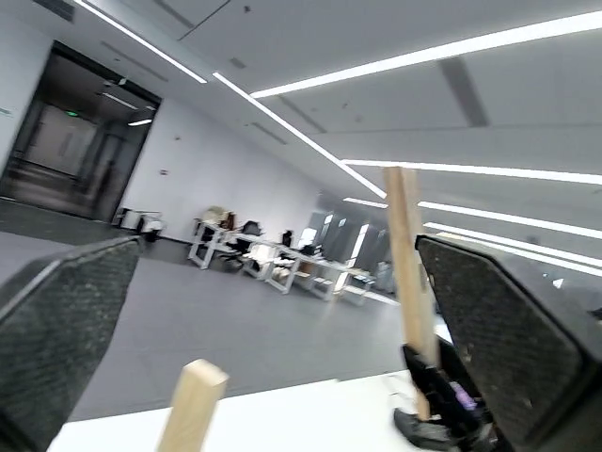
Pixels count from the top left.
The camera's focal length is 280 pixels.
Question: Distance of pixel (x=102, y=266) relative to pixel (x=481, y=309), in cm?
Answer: 9

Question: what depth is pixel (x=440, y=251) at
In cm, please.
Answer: 8

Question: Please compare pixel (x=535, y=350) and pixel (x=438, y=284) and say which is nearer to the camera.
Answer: pixel (x=535, y=350)

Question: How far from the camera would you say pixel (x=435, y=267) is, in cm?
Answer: 9

